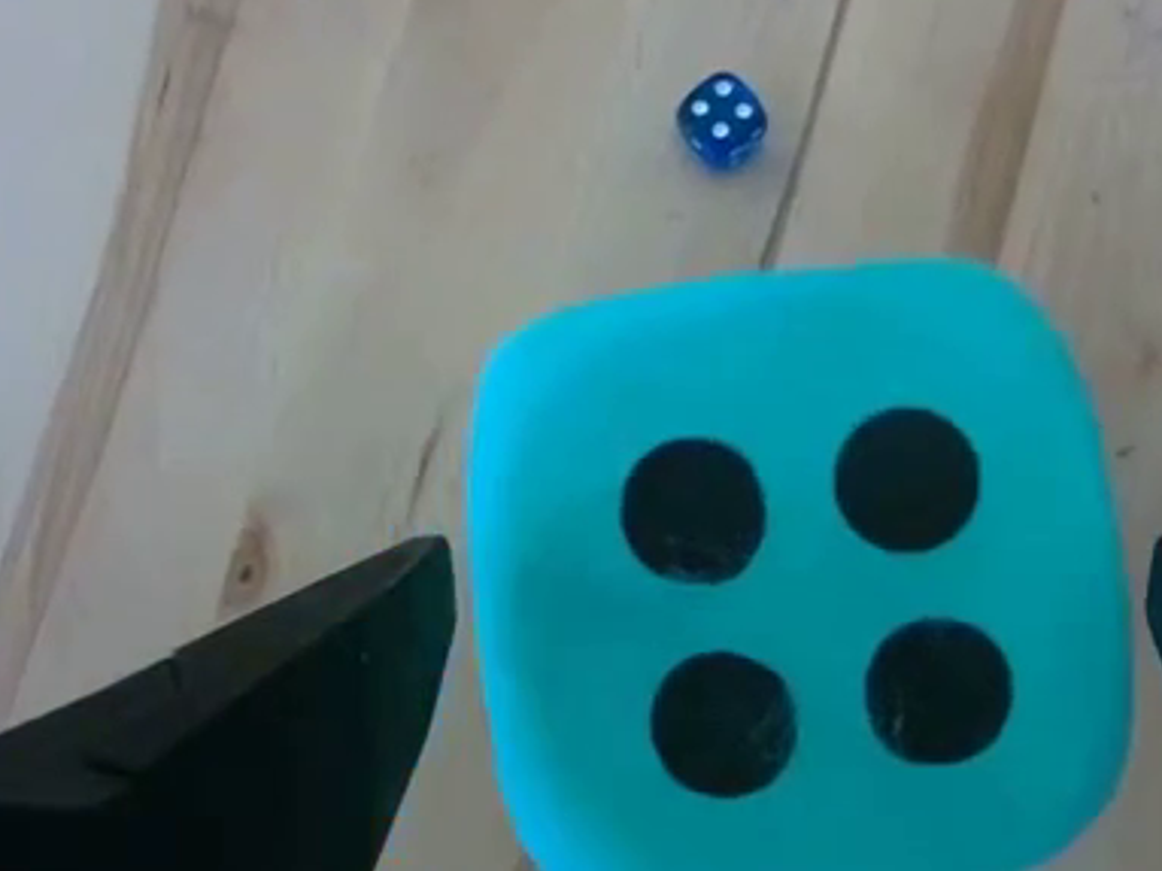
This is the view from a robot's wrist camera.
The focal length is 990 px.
Checking: how far is the tiny blue die at (717, 119) from my camera right now? Answer in millimeters. Answer in JSON.

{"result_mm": 188}

How far do you reckon the tiny blue die at (717, 119) is from the teal die at (799, 590)? Answer in millimeters. Answer in JSON.

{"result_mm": 109}

What gripper opening do I need for the tiny blue die at (717, 119)? Answer in millimeters. Answer in JSON.

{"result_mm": 16}

Where along the depth axis is the teal die at (799, 590), counting from the camera? Answer in millimeters. Answer in JSON.

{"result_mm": 109}

